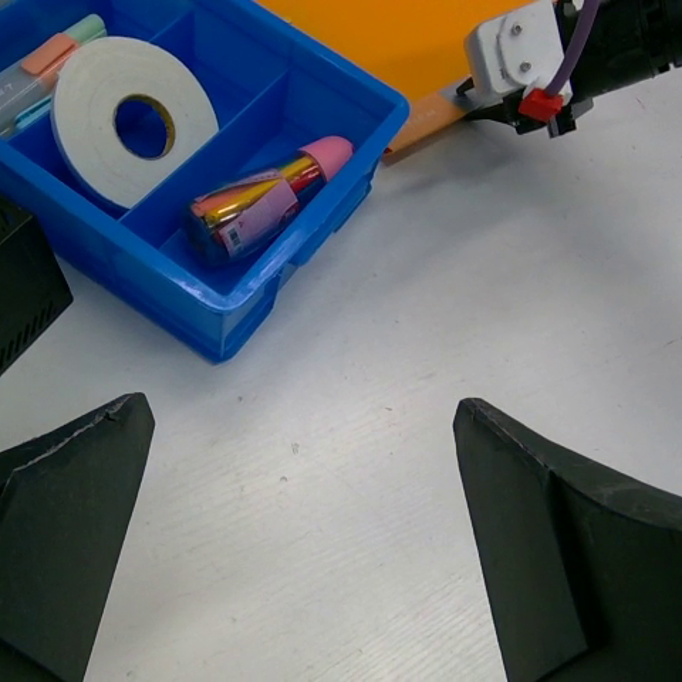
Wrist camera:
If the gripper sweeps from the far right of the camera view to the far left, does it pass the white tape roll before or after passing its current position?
after
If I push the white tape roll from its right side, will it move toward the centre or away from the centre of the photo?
away from the centre
